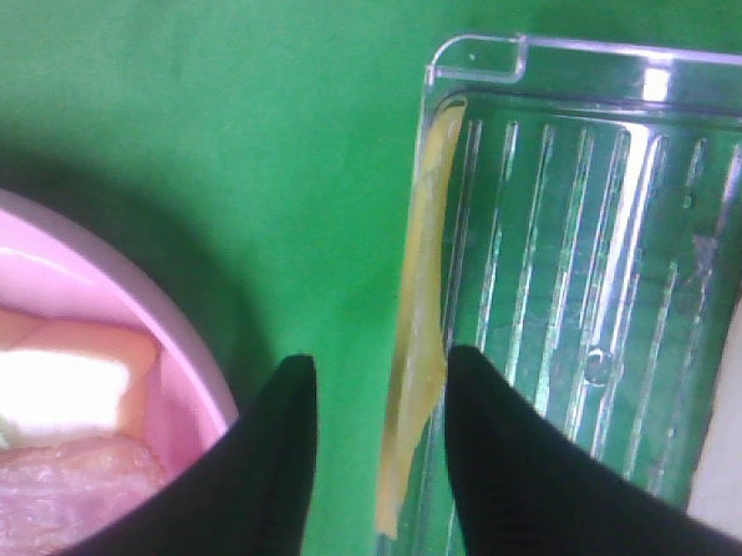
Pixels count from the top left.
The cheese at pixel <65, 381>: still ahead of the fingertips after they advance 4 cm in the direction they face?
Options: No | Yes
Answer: Yes
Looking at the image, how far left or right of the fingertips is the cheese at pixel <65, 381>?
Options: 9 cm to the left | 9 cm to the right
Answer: 9 cm to the left
